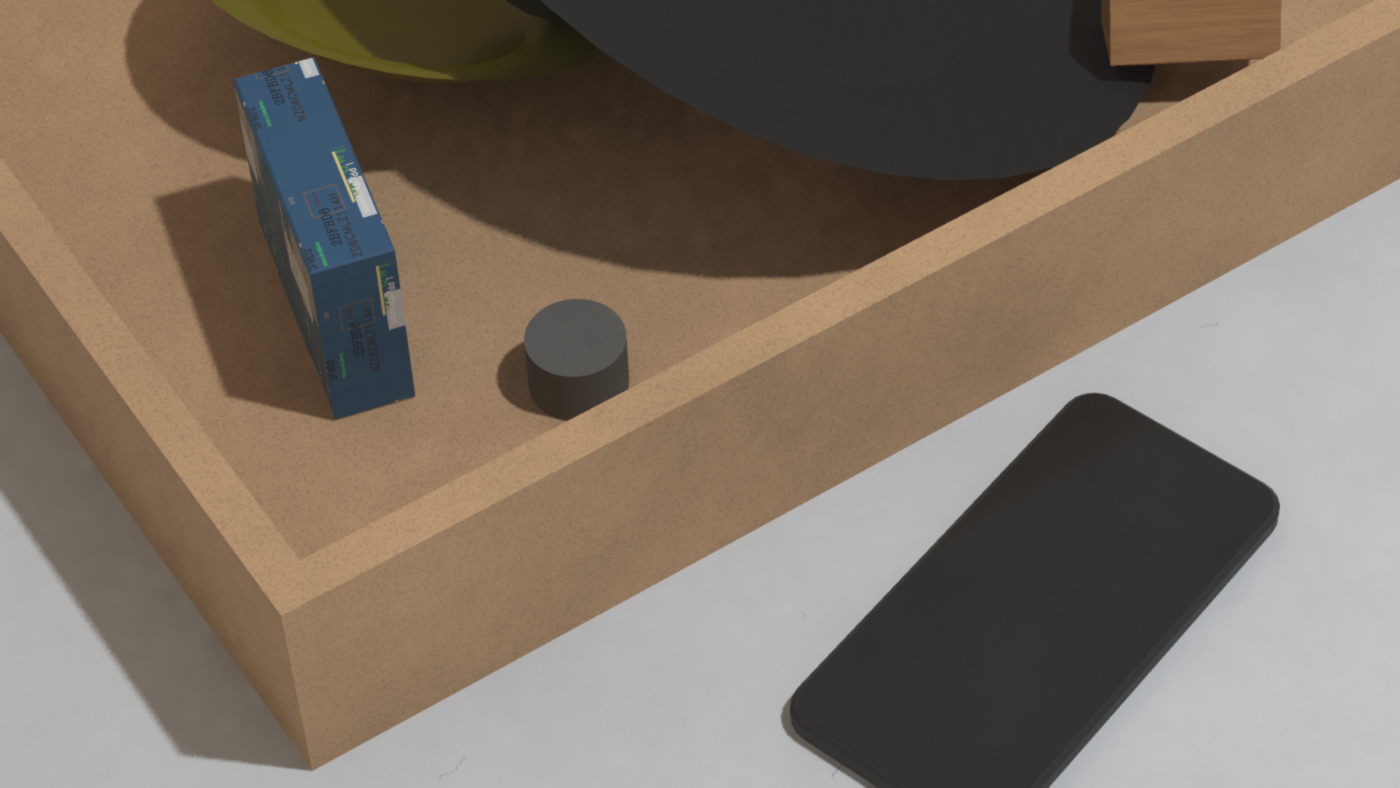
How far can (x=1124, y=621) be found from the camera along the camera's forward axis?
1023 mm

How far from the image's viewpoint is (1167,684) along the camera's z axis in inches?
40.11

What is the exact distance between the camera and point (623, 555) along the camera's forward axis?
1.03m

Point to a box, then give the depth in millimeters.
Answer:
(325, 238), 1041 millimeters

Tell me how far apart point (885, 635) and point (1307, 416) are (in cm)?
15.7

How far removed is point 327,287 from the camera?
1.04 meters

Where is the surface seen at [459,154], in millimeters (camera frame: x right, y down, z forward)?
(-78, -78, 1156)

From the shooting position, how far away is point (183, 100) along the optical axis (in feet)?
3.86

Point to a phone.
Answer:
(1037,607)

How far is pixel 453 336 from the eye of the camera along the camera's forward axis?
1.11m

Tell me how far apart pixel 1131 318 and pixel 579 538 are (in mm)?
204

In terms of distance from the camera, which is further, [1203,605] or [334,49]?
[334,49]

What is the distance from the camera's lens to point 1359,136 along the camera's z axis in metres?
1.11

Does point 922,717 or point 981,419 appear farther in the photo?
point 981,419

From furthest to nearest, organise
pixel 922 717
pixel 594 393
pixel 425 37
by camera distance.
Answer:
1. pixel 425 37
2. pixel 594 393
3. pixel 922 717

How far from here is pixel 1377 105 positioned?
1.10m

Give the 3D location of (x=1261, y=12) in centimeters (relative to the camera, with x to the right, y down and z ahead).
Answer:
(17.9, -12.2, 113.2)

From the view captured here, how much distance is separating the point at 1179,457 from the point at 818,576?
115 millimetres

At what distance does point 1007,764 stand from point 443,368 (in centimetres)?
22.6
